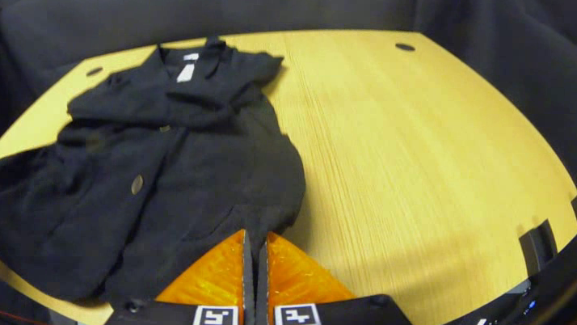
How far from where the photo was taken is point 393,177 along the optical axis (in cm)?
28.8

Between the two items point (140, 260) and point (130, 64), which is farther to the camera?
point (130, 64)

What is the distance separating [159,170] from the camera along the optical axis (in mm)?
264

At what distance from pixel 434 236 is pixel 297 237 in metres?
0.139

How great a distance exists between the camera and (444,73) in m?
0.511

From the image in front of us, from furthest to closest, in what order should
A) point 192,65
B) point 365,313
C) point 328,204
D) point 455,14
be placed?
1. point 455,14
2. point 192,65
3. point 328,204
4. point 365,313

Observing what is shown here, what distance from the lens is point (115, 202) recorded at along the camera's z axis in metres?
0.230

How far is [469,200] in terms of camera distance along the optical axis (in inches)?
10.23

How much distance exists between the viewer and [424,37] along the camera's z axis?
718 mm

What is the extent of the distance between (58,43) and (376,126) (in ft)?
3.374

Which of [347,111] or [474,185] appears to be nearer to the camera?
[474,185]

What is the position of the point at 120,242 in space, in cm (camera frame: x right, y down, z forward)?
(-15.1, 8.7, 20.0)

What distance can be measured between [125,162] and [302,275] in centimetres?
25.9

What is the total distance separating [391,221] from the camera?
0.809 ft

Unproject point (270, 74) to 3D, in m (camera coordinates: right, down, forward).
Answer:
(-0.029, -0.178, 0.454)

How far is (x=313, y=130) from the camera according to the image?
354 millimetres

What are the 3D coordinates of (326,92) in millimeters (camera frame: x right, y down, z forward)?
(67, -132, 432)

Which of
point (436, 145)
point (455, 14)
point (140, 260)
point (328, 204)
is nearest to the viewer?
point (140, 260)

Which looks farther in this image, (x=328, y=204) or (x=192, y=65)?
(x=192, y=65)

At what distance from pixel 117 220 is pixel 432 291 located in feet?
1.004

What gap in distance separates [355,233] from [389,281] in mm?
64

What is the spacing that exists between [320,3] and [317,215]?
28.00 inches

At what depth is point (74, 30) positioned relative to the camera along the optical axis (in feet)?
1.886
